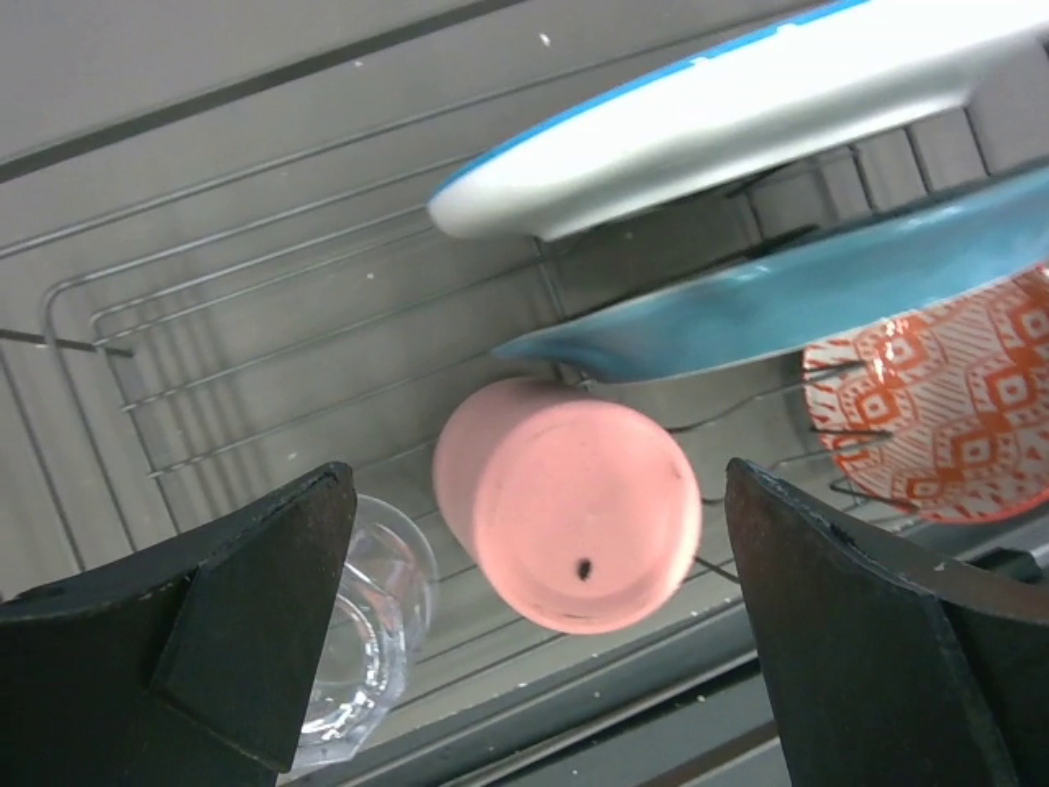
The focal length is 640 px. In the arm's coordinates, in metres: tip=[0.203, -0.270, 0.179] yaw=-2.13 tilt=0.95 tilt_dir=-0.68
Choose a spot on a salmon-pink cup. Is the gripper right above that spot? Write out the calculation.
Salmon-pink cup: at (569, 495)
Where the gripper would land: (528, 473)
Gap right in the picture ≈ 0.010 m
Gap up in the picture ≈ -0.005 m
Picture right, in the arm's axes = (cos(yaw), sin(yaw)) = (cos(-2.13), sin(-2.13)) = (-0.531, -0.848)
Picture up, in the arm's axes = (-sin(yaw), cos(yaw)) = (0.848, -0.531)
Move = gap right · picture right + gap up · picture up = 0.010 · (-0.531, -0.848) + (-0.005) · (0.848, -0.531) = (-0.010, -0.006) m
Target = tip + move = (0.203, -0.270) + (-0.010, -0.006) = (0.193, -0.276) m
Distance to move = √((-0.010)² + (-0.006)²) = 0.012 m
Lined up (within 0.02 m)? 0.012 < 0.02, so yes
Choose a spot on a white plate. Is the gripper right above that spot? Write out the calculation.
White plate: at (849, 69)
Where the gripper would land: (528, 473)
Gap right in the picture ≈ 0.055 m
Gap up in the picture ≈ 0.080 m
Picture right, in the arm's axes = (cos(yaw), sin(yaw)) = (cos(-2.13), sin(-2.13)) = (-0.531, -0.848)
Picture up, in the arm's axes = (-sin(yaw), cos(yaw)) = (0.848, -0.531)
Move = gap right · picture right + gap up · picture up = 0.055 · (-0.531, -0.848) + 0.080 · (0.848, -0.531) = (0.039, -0.089) m
Target = tip + move = (0.203, -0.270) + (0.039, -0.089) = (0.242, -0.359) m
Distance to move = √(0.039² + (-0.089)²) = 0.097 m
Lined up (within 0.02 m)? 0.097 ≥ 0.02, so no
